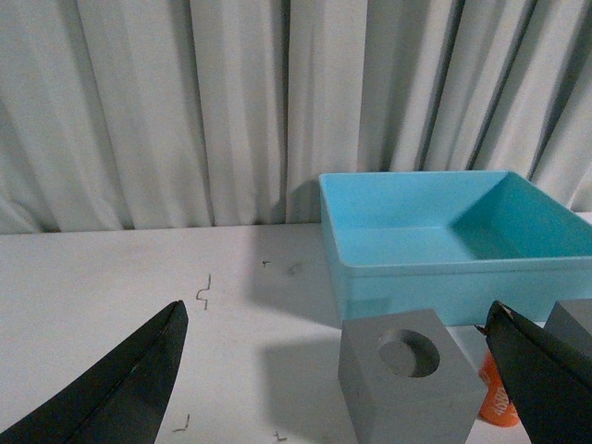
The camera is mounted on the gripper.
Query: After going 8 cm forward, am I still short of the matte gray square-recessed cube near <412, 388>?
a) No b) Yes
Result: b
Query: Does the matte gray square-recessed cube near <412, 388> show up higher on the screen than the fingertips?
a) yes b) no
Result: b
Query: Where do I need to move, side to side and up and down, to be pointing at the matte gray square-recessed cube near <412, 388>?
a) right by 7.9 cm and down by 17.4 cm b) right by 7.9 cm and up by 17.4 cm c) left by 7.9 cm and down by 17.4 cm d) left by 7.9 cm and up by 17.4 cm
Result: a
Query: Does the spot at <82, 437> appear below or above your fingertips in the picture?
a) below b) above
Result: a
